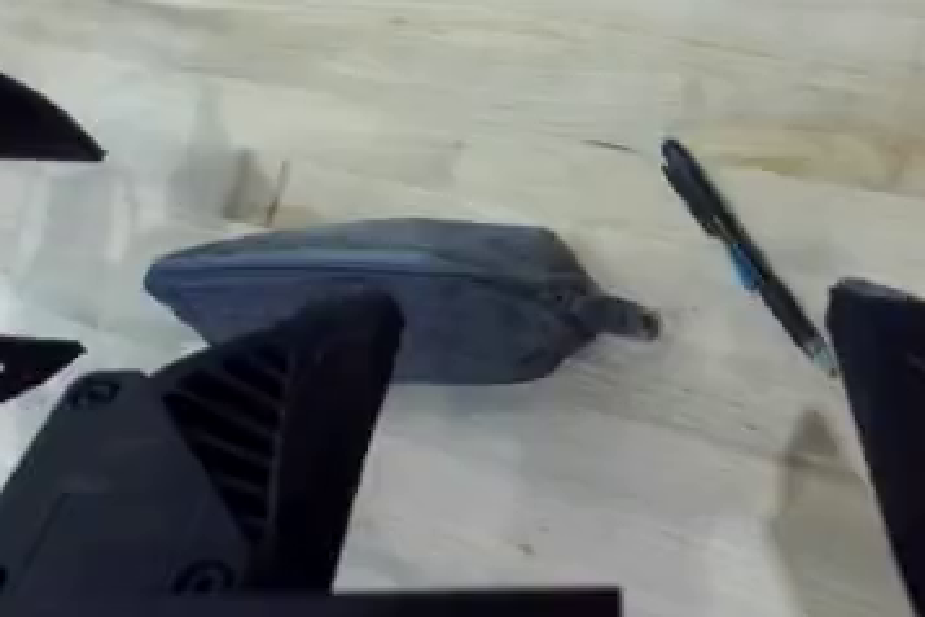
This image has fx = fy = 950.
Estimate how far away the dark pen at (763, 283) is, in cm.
48.0
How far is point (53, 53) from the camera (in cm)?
70.9
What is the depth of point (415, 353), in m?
0.475
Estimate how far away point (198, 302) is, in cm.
48.1
